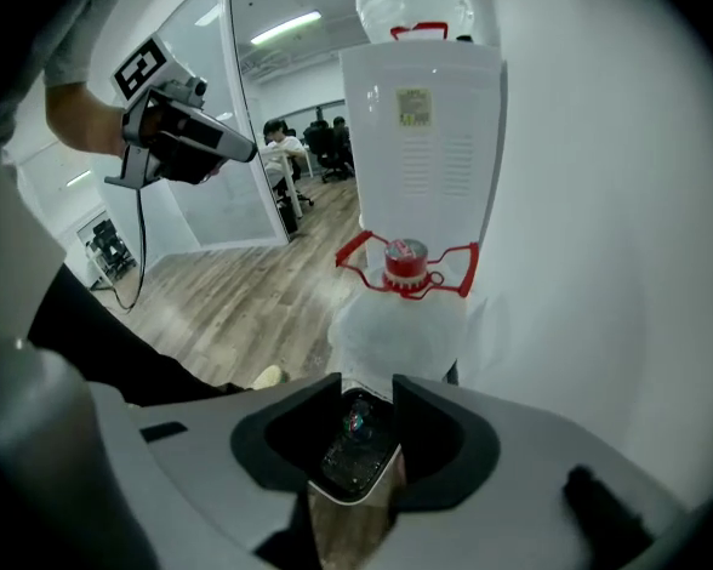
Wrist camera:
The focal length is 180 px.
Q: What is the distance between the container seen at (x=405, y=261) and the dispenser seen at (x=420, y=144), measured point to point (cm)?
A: 23.5cm.
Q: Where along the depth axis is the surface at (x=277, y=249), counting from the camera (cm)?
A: 146.8cm.
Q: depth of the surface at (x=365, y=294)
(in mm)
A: 290mm.
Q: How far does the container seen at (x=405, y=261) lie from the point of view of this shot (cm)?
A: 24.0cm.
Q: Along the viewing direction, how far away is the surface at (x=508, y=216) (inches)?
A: 9.9in.
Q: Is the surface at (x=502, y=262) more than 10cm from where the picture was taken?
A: Yes.
